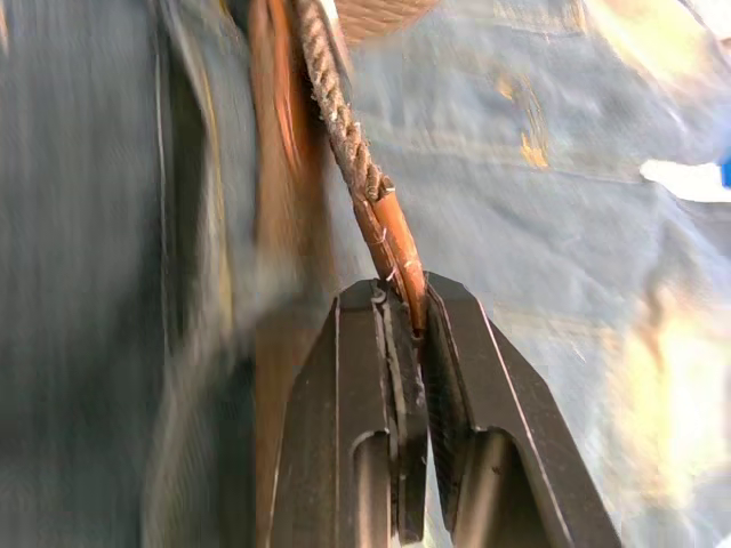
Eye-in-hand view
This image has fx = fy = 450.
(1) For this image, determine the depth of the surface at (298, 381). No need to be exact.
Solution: 7 cm, roughly.
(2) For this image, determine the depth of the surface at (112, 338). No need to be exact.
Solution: 13 cm, roughly.
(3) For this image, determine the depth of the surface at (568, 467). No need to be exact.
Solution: 6 cm, roughly.
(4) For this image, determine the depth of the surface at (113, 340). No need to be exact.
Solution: 13 cm, roughly.
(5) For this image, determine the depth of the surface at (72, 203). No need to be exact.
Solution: 13 cm, roughly.
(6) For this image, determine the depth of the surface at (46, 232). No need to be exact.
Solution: 13 cm, roughly.
